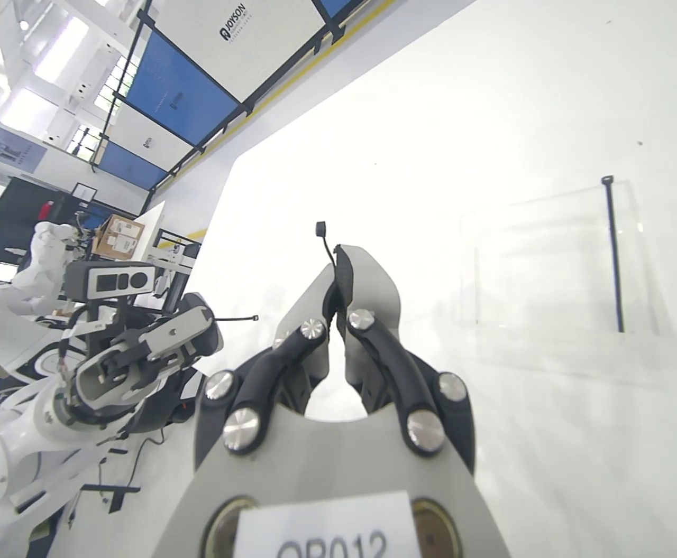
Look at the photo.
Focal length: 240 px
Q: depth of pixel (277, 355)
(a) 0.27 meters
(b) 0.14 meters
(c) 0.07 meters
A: (c)
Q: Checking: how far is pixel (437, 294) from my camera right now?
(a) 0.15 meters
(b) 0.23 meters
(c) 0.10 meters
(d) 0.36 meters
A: (b)
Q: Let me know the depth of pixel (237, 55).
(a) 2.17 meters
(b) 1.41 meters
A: (a)
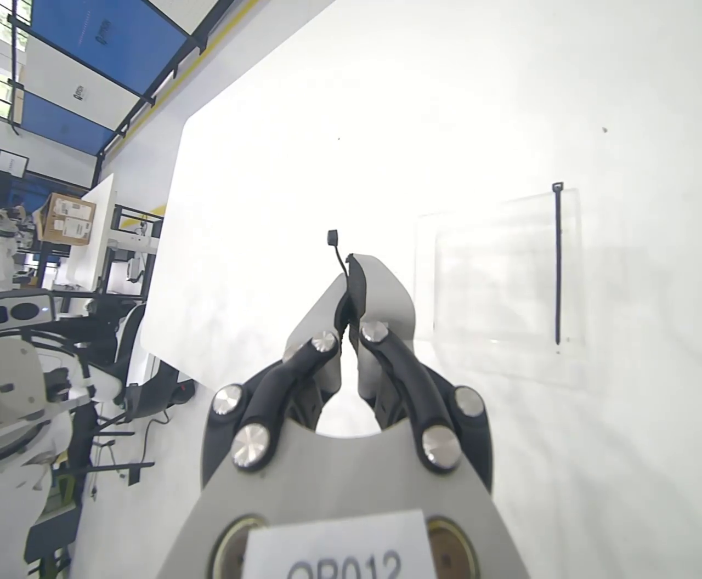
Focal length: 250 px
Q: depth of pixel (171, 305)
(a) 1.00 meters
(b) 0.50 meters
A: (b)
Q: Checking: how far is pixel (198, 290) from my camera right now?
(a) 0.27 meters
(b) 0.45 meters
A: (b)
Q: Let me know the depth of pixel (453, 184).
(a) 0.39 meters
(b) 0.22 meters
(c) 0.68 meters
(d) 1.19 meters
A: (b)
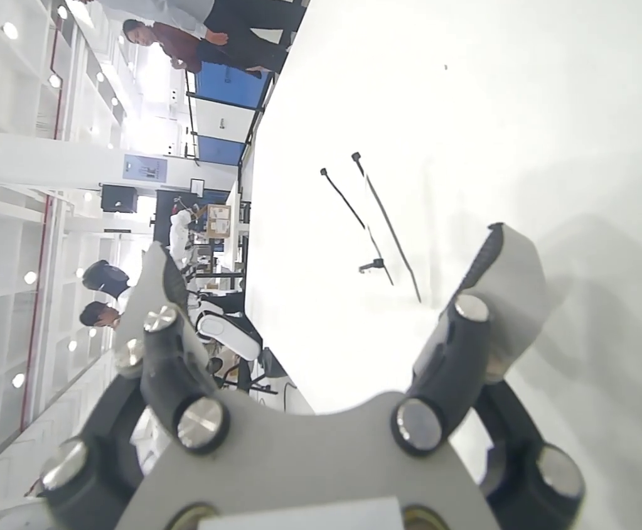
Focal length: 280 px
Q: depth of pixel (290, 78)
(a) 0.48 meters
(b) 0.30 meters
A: (a)
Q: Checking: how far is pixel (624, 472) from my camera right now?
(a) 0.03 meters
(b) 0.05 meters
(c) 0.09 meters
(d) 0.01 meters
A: (c)
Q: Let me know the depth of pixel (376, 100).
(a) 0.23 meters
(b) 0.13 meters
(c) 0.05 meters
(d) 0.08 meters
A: (a)
